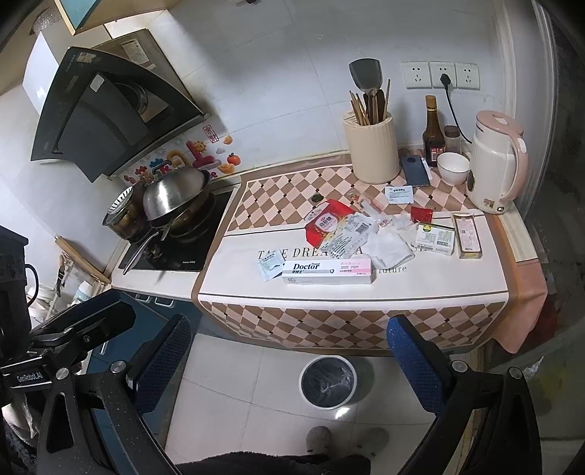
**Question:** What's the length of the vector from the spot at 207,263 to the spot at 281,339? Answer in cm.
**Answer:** 39.0 cm

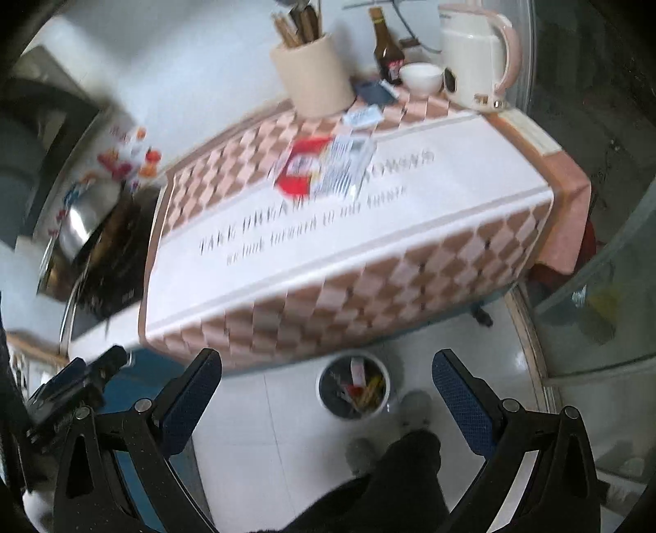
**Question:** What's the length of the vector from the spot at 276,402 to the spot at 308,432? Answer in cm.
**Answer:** 21.0 cm

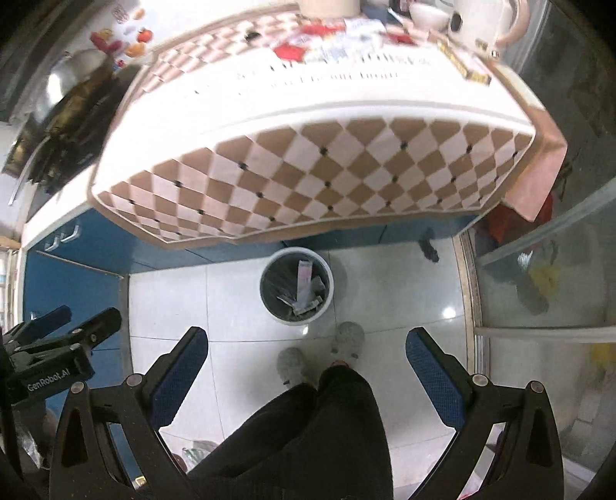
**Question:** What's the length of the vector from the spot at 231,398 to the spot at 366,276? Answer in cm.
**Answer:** 83.0 cm

